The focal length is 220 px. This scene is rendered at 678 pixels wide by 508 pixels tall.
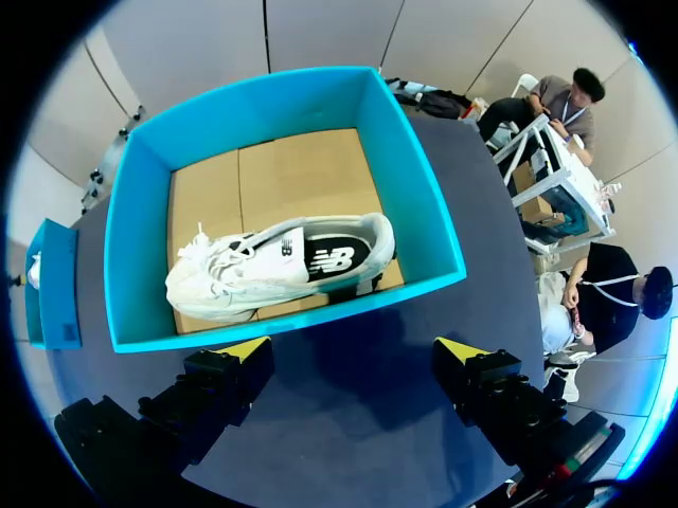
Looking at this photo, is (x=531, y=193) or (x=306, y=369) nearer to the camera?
(x=306, y=369)

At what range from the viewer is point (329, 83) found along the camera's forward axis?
0.237m

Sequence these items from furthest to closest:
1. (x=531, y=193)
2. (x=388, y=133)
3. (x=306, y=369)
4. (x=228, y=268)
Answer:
(x=531, y=193) → (x=306, y=369) → (x=388, y=133) → (x=228, y=268)

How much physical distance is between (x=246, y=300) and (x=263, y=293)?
0.029m

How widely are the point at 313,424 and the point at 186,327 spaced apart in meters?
0.235

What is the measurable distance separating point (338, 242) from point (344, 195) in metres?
0.097

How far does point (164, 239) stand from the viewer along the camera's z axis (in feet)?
0.859

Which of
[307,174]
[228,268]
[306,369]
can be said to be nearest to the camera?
[228,268]

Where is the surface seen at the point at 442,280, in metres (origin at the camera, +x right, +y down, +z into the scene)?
(0.076, 0.018, 0.180)

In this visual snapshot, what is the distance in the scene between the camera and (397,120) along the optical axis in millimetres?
216

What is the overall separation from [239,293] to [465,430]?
1.437 ft

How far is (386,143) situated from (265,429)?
444mm

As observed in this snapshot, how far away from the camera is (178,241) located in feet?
0.890

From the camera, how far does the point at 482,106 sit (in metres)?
1.269

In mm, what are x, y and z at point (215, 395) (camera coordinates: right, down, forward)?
(-46, 45, 54)

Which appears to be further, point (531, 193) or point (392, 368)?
point (531, 193)

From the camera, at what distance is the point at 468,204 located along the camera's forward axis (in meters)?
0.370

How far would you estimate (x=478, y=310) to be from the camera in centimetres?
33.2

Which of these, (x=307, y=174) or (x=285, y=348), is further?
(x=307, y=174)

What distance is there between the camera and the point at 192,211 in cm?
28.2

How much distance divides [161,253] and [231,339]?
239mm

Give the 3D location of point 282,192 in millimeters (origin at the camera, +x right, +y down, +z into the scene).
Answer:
(-107, -103, 312)

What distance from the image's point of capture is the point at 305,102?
0.861 feet
